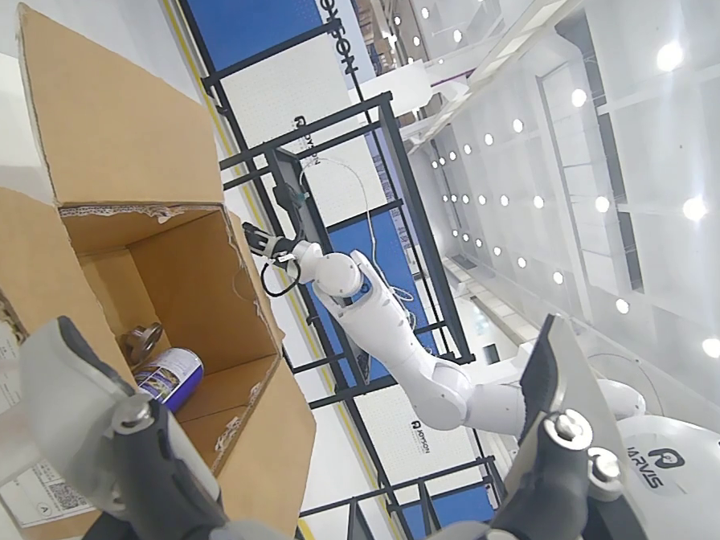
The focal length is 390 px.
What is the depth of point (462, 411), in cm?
70.6
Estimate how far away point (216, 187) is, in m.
0.49
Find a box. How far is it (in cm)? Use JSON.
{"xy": [137, 206], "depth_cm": 32.4}
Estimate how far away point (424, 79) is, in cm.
501.9
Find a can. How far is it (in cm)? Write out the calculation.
Position in the image: (173, 374)
Edges: (151, 359), (193, 390)
Size in pixels = √((193 - 151)² + (390 - 359)²) = 52 px
Actual size ≈ 6.1 cm
Depth = focal length × actual size / size in pixels = 390 × 6.1 / 52 = 45.8 cm
